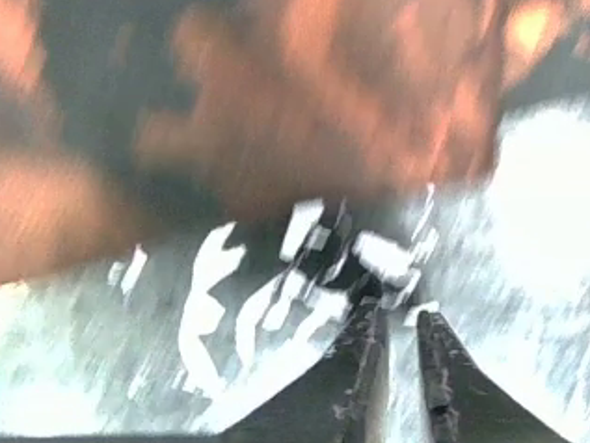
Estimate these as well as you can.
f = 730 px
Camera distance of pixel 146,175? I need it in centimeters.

~7.4 centimeters

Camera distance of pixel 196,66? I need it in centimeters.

~7.2 centimeters

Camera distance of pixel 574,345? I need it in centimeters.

~16.3 centimeters

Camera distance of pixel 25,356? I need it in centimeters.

~14.6 centimeters

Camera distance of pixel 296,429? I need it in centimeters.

~8.7 centimeters

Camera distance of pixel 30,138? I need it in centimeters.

~7.2 centimeters

